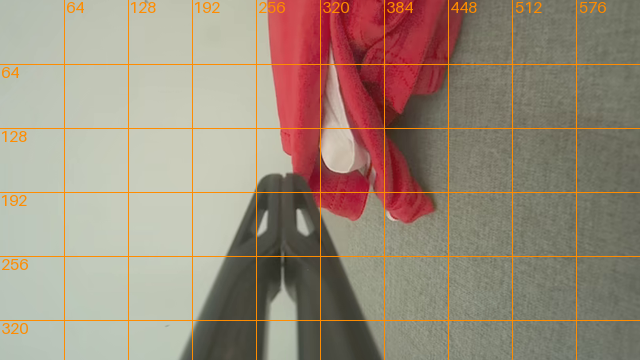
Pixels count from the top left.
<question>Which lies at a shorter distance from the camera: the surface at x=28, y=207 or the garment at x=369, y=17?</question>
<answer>the garment at x=369, y=17</answer>
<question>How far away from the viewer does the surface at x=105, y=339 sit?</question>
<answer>~691 millimetres</answer>
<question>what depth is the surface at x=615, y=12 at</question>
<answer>~135 millimetres</answer>
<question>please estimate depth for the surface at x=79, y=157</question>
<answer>~569 millimetres</answer>
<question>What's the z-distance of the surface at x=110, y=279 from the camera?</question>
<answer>~652 millimetres</answer>
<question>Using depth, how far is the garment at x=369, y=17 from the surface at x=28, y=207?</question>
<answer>~634 millimetres</answer>
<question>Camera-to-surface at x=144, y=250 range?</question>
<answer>~648 millimetres</answer>
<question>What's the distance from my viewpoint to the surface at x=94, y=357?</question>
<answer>~699 millimetres</answer>
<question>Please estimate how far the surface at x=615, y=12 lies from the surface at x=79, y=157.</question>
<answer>~638 millimetres</answer>
